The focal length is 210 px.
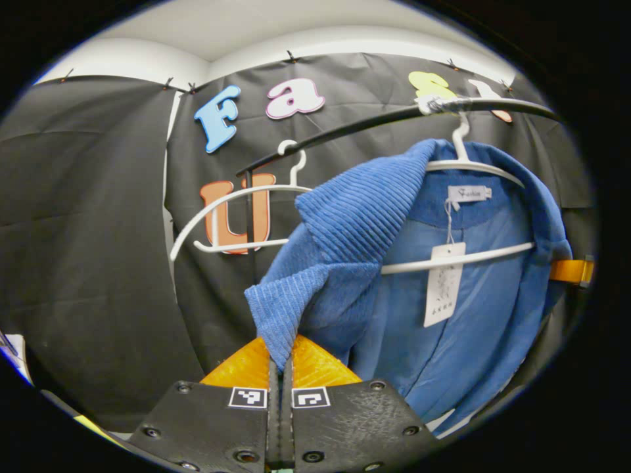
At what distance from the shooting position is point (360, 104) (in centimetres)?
56.7

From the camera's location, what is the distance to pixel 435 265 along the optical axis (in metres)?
0.149

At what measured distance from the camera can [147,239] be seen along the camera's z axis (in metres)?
0.577

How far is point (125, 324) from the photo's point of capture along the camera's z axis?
1.527 ft

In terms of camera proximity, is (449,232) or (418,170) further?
(449,232)

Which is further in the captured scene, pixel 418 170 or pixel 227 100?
pixel 227 100

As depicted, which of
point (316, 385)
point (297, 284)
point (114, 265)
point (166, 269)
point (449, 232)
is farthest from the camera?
point (166, 269)

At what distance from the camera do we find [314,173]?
61.3 centimetres

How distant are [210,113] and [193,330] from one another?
1.069 m

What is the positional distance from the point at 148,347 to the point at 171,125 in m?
1.114

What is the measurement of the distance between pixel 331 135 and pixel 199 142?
2.286 ft

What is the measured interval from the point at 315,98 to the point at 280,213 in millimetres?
491

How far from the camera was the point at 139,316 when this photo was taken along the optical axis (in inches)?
20.31

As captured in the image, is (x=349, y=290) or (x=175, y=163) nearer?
(x=349, y=290)

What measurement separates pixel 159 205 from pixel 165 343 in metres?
0.635

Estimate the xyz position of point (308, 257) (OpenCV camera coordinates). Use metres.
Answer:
(-0.004, 0.014, 0.122)

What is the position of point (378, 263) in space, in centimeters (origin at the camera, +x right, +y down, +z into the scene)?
(3.9, 1.8, 12.4)

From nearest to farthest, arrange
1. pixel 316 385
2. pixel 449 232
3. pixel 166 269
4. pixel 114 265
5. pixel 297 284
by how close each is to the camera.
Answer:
pixel 316 385 → pixel 297 284 → pixel 449 232 → pixel 114 265 → pixel 166 269

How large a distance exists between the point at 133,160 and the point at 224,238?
517 mm

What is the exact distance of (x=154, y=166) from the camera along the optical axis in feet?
1.935

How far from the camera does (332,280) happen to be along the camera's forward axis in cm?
11.8

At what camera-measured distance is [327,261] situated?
117 mm

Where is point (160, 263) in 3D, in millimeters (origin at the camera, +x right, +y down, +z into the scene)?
(-564, 110, 614)
